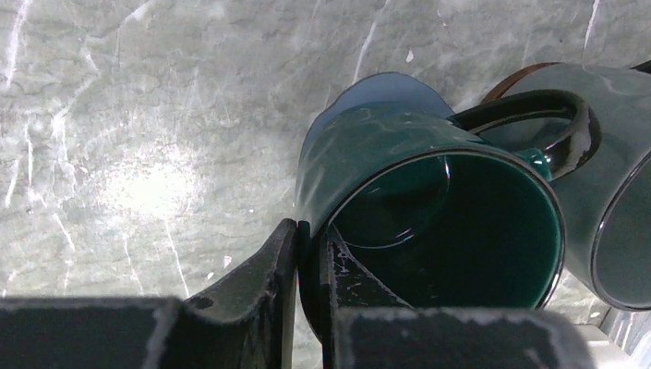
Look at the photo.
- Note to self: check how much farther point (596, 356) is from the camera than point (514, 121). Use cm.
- 13 cm.
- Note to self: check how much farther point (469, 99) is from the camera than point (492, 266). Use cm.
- 5 cm.
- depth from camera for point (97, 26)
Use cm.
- 16 cm.
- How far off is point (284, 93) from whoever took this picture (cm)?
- 19 cm.
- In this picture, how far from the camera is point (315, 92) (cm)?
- 19 cm.
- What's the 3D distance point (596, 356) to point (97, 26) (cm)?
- 36 cm.
